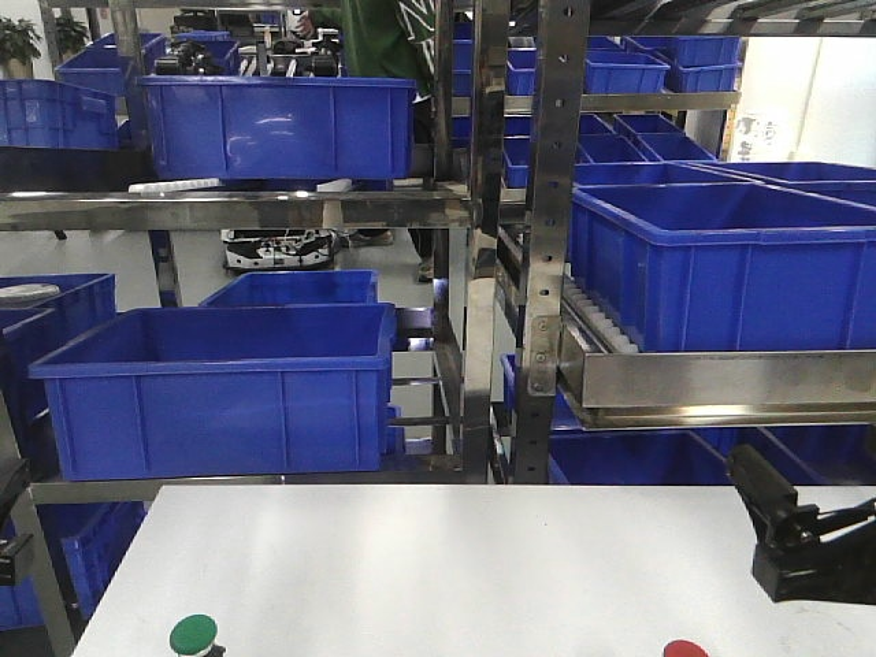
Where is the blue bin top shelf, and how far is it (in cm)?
(200, 126), 119.3 cm
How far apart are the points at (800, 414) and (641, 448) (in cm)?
60.5
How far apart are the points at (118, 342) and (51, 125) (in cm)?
41.0
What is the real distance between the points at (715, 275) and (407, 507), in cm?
46.5
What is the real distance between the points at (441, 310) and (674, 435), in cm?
63.7
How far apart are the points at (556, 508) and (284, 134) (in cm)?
78.9
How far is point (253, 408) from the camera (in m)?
0.927
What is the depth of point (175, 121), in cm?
119.1
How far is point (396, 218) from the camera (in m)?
0.823
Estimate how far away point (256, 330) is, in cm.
123.1
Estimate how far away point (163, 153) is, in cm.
119.9
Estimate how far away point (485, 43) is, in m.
0.753
